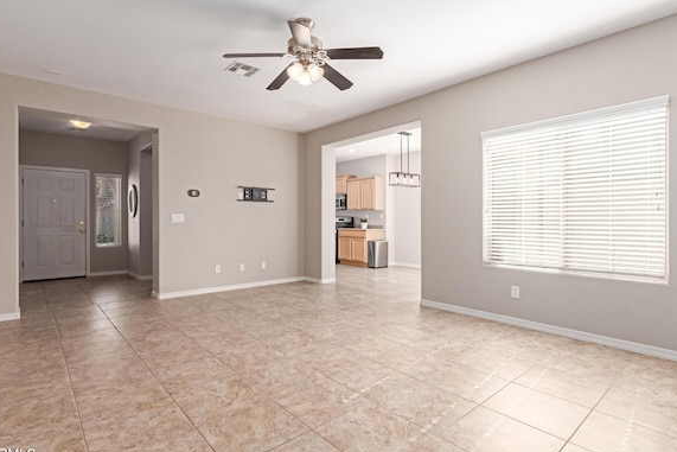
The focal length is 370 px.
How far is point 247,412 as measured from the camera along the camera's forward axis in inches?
86.3

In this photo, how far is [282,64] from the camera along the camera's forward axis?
390 centimetres

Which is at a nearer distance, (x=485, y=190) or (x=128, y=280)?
(x=485, y=190)

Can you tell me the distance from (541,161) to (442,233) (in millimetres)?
1366

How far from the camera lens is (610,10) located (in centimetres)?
294

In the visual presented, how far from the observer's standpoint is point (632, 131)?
3253 mm

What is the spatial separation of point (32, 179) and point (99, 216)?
129 centimetres

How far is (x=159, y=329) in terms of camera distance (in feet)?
12.6

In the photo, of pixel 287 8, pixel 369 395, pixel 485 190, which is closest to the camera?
pixel 369 395

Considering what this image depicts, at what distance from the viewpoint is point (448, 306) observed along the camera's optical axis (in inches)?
182

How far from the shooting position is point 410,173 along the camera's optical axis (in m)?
8.47

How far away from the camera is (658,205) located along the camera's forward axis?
3.13m

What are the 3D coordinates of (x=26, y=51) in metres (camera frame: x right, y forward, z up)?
(-3.11, 3.56, 1.73)

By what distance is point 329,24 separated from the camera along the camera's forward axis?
10.3 feet

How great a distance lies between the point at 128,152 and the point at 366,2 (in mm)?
6947

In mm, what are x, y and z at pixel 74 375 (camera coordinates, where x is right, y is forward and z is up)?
(-1970, 2683, -1112)

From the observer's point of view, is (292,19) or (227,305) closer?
(292,19)

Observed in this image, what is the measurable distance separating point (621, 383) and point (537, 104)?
8.67ft

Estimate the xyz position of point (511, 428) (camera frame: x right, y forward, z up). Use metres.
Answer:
(0.96, 2.06, -1.13)

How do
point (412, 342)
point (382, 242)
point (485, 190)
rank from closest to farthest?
1. point (412, 342)
2. point (485, 190)
3. point (382, 242)

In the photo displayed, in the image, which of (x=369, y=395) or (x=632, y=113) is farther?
(x=632, y=113)

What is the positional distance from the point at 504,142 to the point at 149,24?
3718 millimetres

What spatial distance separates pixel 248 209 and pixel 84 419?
4442mm
